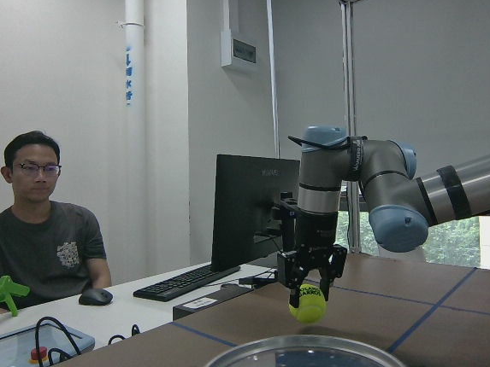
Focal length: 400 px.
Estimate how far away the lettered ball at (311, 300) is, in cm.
70.5
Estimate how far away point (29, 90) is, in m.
2.356
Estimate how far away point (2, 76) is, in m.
2.246
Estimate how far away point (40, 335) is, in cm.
91.5
